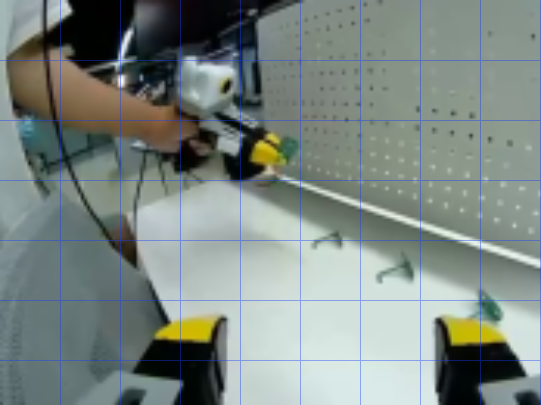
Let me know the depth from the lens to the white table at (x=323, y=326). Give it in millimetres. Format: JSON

{"result_mm": 257}

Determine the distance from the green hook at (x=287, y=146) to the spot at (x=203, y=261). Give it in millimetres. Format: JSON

{"result_mm": 204}

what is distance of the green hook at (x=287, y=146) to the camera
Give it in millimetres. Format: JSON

{"result_mm": 364}

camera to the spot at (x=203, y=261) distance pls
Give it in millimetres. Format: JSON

{"result_mm": 397}

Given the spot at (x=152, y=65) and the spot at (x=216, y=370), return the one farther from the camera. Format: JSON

{"result": "spot at (x=152, y=65)"}

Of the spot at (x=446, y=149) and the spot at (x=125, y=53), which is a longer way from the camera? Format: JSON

{"result": "spot at (x=125, y=53)"}

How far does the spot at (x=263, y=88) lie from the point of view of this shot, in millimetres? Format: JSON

{"result_mm": 583}

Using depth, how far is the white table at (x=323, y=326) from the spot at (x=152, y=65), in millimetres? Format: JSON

{"result_mm": 5533}

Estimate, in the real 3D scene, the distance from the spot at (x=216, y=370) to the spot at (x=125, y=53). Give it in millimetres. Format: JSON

{"result_mm": 6044}

